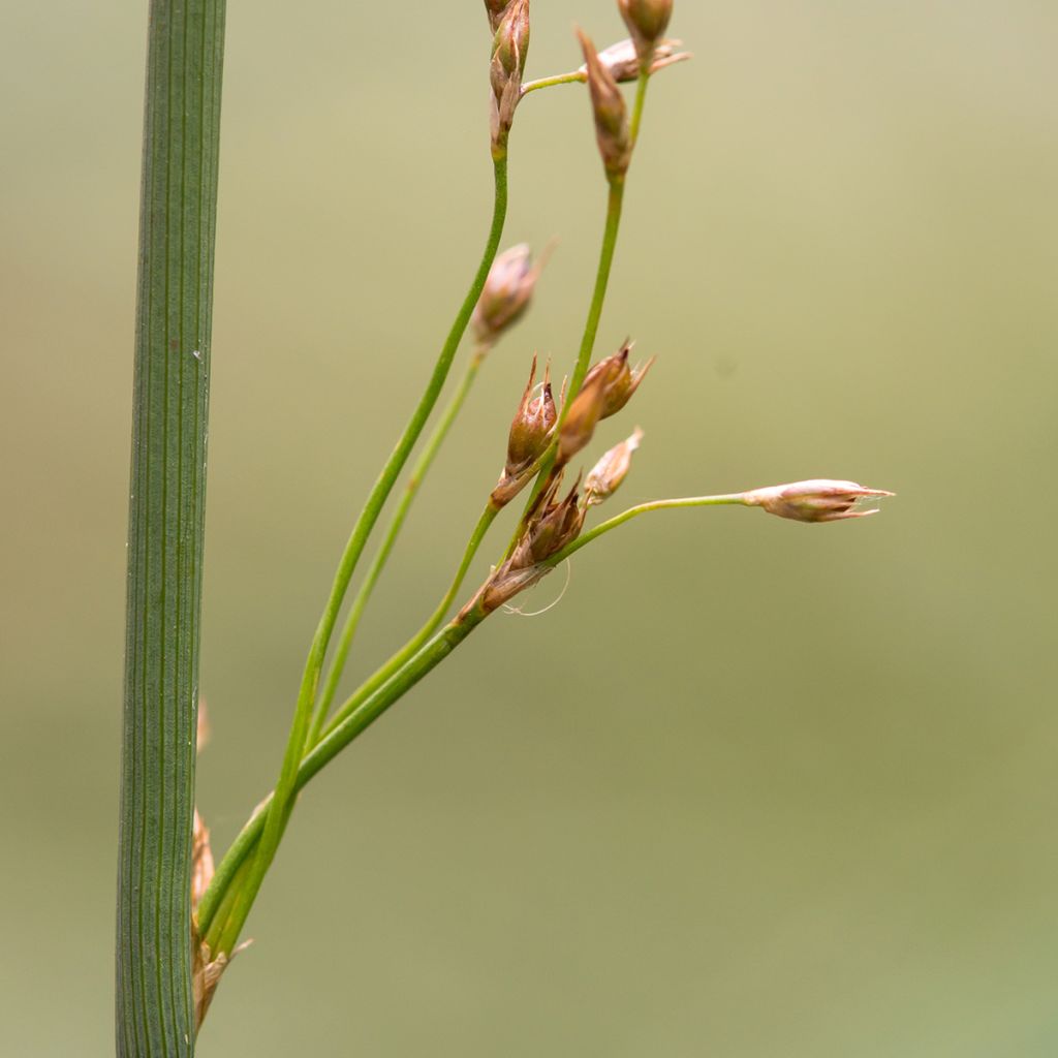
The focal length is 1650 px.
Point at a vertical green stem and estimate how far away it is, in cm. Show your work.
Location: (347, 571)
Edge pixels: (214, 953), (505, 159)
Size in pixels = √((505 - 214)² + (953 - 159)²) = 846 px
True size ≈ 2.2 cm
Depth = focal length · true size / size in pixels = 1650 · 2.2 / 846 = 4.3 cm
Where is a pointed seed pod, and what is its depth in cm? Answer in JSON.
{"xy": [608, 113], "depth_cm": 4.0}
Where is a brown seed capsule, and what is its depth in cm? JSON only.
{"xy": [813, 499], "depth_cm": 4.5}
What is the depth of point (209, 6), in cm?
4.0
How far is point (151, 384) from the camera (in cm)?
4.1
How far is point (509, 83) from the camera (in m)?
0.04
